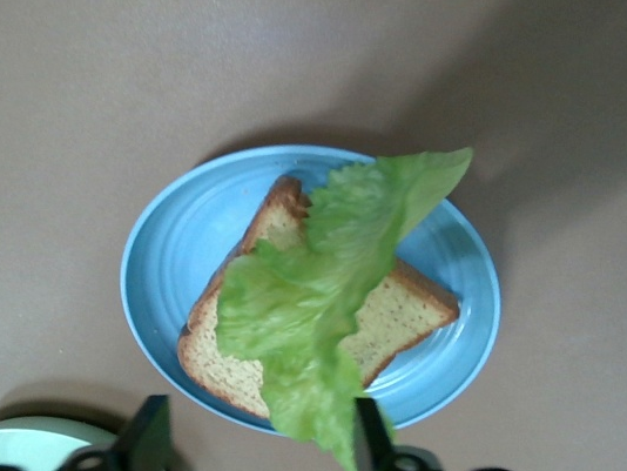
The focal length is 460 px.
Query: Advance the TCP 0.099 m along its approach direction: would it remain short of the slice? Return a boolean.
Result: false
Query: How far left or right should I steer the arm to line up with the slice, in meters? Number only. Use signs: + is left.
Result: -0.068
Query: In the end effector frame, what up/down move lines me up with the lettuce leaf, in meters? Number only. Count down as positive.
Result: -0.037
Query: Please find the distance between the blue plate at [189, 228] and the gripper's fingertips. (in meters) Number only.
Result: 0.113
Query: what sideways move puts the gripper in line with the lettuce leaf, in meters? Number only. Positive means left.
Result: -0.009
